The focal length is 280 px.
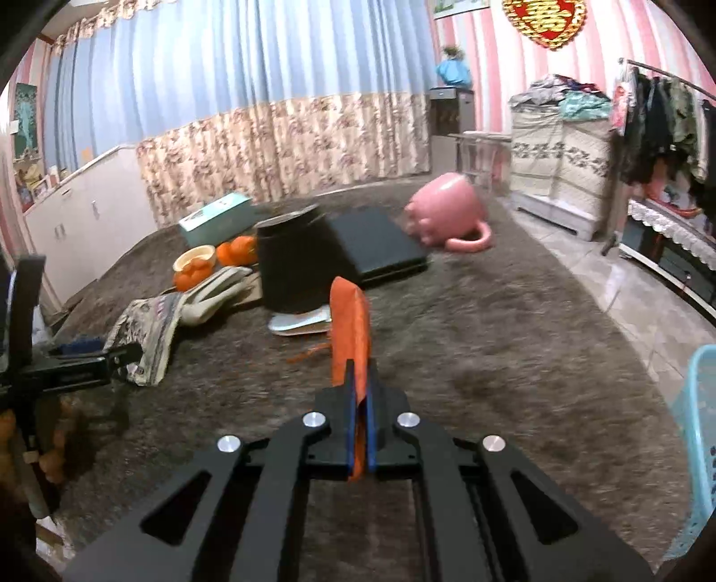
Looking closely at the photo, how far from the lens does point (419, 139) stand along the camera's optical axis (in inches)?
100.61

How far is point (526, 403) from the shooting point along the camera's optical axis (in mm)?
132

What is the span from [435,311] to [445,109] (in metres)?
2.784

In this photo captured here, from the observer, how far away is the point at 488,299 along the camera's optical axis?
21.6cm

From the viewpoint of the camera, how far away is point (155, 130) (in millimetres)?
1465

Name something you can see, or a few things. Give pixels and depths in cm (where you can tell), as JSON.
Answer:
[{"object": "blue basket", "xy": [698, 448]}, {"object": "crumpled orange wrapper", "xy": [351, 331], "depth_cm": 12.7}, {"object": "black flat case", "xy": [381, 251], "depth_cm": 27.1}, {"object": "black-lined bin", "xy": [291, 264], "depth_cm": 20.4}]

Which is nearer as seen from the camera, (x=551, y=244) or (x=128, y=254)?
(x=128, y=254)

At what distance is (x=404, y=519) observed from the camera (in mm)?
95

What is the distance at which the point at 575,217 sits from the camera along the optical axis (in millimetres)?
1378

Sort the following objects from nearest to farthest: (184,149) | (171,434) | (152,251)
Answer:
(171,434) → (152,251) → (184,149)

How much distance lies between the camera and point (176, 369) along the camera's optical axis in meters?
0.184

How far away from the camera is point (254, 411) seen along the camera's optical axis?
0.496 ft

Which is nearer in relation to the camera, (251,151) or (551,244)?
(551,244)

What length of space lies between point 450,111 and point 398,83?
60.0 cm

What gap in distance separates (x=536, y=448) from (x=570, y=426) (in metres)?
0.028

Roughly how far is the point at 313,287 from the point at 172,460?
0.544 feet

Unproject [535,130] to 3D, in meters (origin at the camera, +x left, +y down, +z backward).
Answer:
(-1.211, -1.124, -1.356)

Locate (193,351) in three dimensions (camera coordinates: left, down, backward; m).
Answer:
(0.140, 0.048, -0.198)
